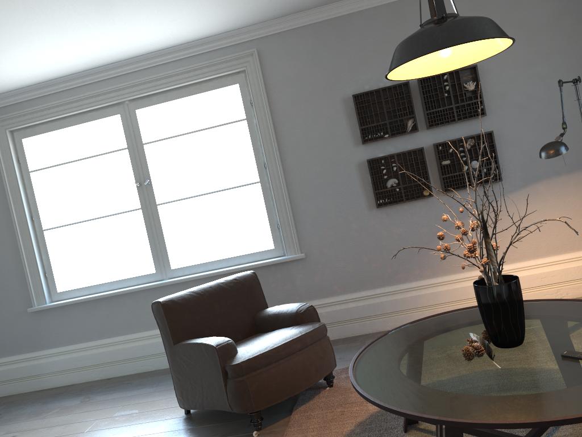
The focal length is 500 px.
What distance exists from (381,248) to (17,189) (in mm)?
3366

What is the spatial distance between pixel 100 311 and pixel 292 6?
3.16 meters

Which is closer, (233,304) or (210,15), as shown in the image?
(233,304)

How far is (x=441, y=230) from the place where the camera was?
4.18 m

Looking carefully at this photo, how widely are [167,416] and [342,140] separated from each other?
8.21 feet

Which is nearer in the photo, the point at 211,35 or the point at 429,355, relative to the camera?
the point at 429,355

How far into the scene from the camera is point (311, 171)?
4300 millimetres

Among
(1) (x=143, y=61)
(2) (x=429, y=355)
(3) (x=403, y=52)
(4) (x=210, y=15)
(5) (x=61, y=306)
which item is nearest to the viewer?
(3) (x=403, y=52)

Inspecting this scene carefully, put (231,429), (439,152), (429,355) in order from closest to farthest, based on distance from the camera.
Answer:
(429,355) → (231,429) → (439,152)

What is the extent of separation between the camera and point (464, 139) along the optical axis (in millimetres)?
4084

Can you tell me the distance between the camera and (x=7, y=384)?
15.7 feet

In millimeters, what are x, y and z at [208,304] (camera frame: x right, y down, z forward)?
(-559, 608, 3431)

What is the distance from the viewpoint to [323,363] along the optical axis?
3.07 meters

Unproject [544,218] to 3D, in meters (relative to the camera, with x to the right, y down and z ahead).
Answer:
(2.04, 0.03, 4.06)

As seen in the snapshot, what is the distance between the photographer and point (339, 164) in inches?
168

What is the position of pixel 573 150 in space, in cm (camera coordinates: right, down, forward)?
(224, -51, 400)

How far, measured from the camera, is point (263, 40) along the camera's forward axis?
4.28m

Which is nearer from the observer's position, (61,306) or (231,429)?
(231,429)

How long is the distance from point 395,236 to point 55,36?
3006 millimetres

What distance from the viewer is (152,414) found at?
11.5 feet

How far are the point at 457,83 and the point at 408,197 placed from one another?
99cm

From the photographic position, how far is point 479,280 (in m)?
2.14

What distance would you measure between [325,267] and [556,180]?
198 cm
